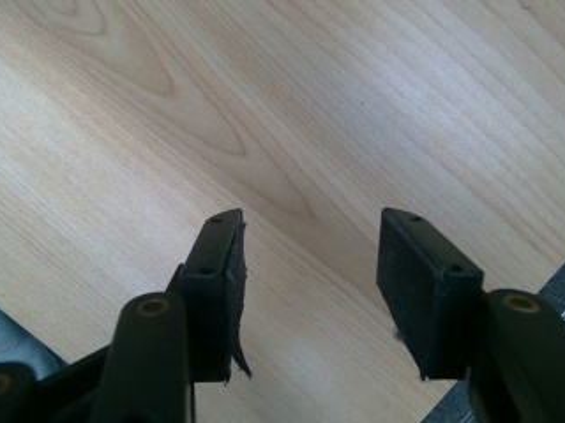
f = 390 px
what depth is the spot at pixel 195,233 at Maybe 0.165 m.
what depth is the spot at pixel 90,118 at Maybe 0.159 m.
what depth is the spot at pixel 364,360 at Maybe 0.172 m.
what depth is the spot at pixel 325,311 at Maybe 0.170 m.
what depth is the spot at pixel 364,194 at Maybe 0.168 m.
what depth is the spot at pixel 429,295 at Maybe 0.076 m.
